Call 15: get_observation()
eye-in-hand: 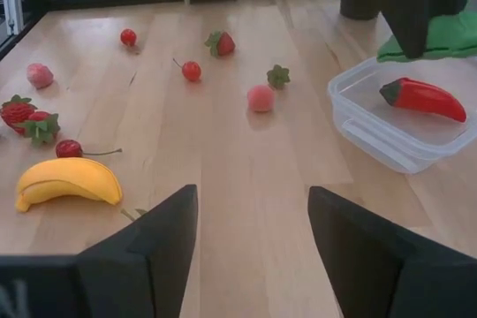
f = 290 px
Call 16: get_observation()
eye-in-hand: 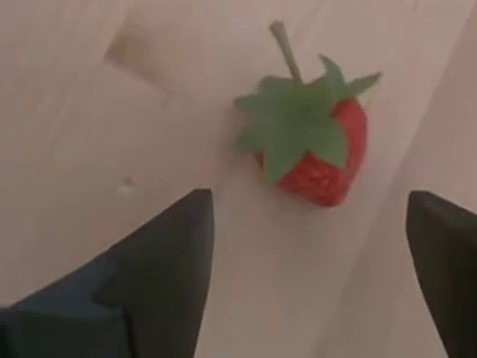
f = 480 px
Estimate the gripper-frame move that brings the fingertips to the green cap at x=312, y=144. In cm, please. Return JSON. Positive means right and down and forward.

{"right_cm": 0.3, "down_cm": -1.4, "forward_cm": 1.2}

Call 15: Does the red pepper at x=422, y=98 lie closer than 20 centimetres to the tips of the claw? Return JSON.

{"estimate": false}

